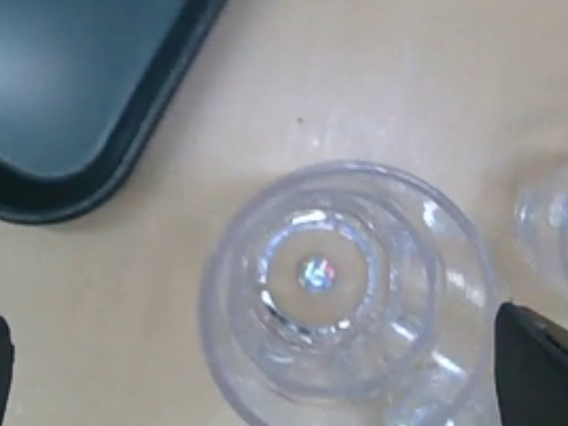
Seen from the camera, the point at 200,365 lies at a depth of 32.0 cm.
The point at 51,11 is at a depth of 31.0 cm.
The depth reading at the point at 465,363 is 32.6 cm.
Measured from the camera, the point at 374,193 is 32.1 cm away.
